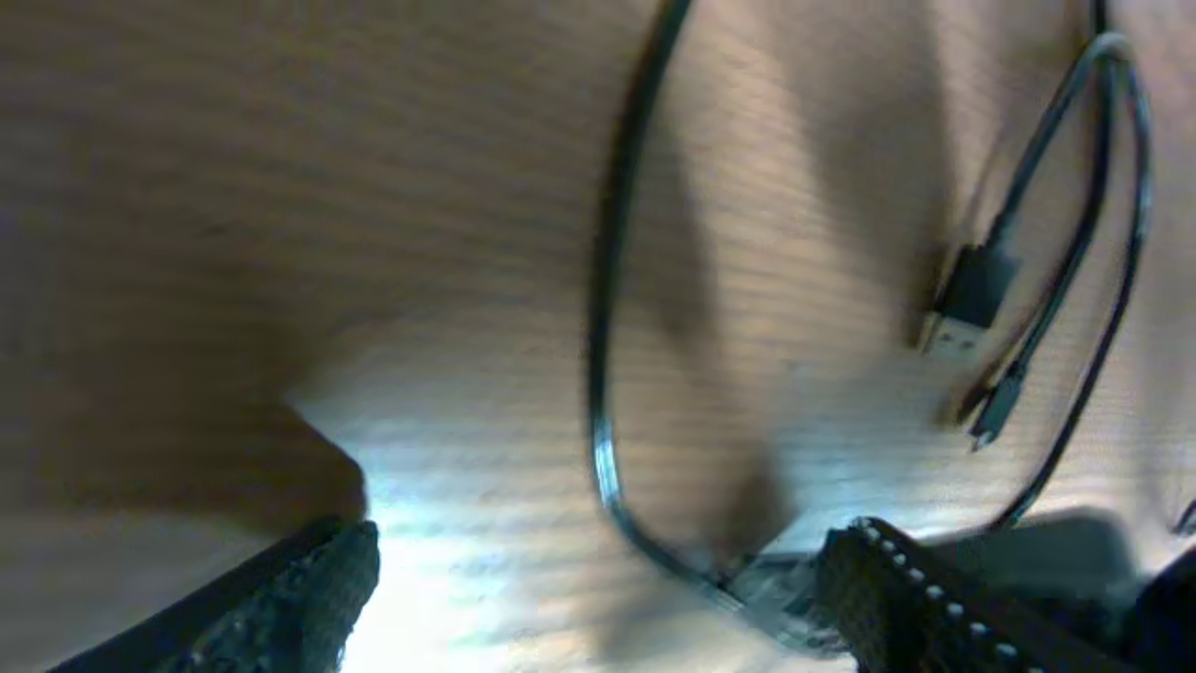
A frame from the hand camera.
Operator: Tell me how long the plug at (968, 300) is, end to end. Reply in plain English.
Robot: Around 3.5 centimeters long.
